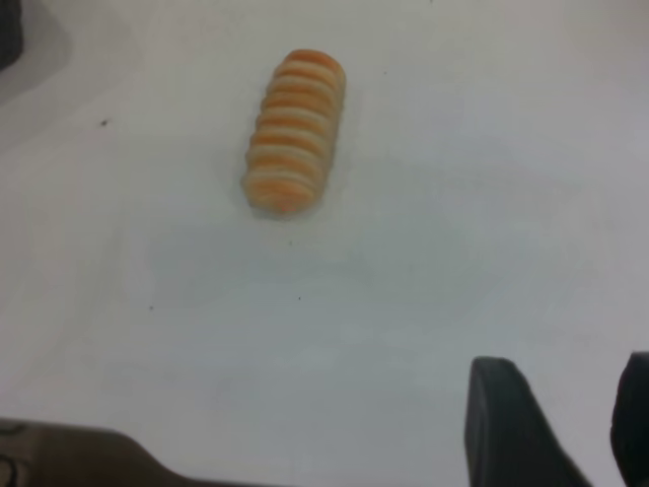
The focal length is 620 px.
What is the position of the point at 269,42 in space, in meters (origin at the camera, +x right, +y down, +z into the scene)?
(-0.044, -0.183, 0.548)

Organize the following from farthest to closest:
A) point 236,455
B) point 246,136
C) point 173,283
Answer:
point 246,136, point 173,283, point 236,455

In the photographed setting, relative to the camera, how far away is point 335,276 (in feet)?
1.49

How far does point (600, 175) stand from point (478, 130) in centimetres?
10.1

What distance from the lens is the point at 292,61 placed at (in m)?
0.49

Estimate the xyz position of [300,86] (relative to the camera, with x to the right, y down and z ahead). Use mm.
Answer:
(-14, -125, 476)

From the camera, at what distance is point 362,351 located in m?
0.43

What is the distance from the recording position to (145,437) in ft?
1.32

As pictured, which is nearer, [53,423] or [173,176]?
[53,423]

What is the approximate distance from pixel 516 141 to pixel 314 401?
0.873 ft

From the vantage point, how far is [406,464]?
398mm

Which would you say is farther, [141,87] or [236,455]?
[141,87]

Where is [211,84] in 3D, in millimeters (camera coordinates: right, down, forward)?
(-92, -140, 528)

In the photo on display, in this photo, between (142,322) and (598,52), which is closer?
(142,322)

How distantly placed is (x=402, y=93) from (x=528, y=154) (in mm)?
116

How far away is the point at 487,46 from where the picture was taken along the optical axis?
0.55 m

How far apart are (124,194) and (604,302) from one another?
0.37m

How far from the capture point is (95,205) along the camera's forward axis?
0.48m

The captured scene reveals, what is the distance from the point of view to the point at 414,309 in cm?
44.2

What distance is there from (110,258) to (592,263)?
356mm

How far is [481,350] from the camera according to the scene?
0.43 meters

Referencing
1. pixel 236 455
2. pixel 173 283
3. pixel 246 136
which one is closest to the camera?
pixel 236 455

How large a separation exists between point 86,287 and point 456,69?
0.35 m
